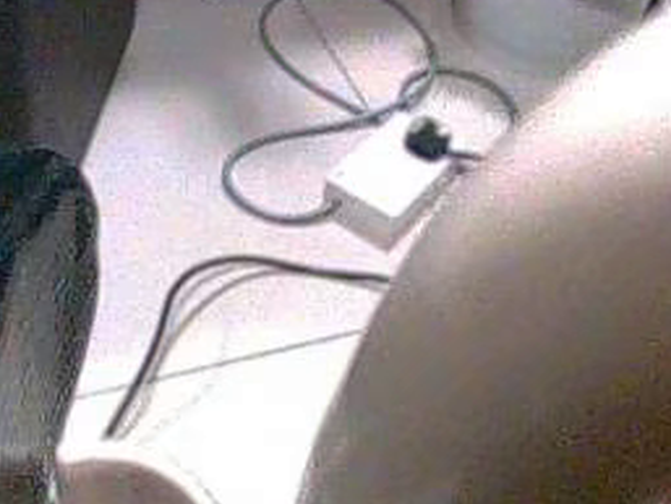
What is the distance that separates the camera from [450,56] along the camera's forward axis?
116.3cm

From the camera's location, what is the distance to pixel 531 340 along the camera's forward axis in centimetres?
6.6

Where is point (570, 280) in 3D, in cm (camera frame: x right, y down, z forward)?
(1.4, 0.1, 6.4)

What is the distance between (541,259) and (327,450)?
0.02 meters

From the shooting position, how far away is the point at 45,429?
0.08 metres

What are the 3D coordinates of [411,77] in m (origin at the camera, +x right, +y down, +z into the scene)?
(0.081, -0.189, 1.129)

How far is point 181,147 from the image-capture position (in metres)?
1.01

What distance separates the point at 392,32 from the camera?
1178mm

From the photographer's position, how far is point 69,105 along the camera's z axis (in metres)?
0.89

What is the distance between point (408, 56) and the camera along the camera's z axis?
115.3 cm

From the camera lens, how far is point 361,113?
3.544ft

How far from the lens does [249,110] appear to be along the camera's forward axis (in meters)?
1.06

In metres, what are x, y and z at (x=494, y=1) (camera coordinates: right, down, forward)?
(0.174, -0.276, 1.149)
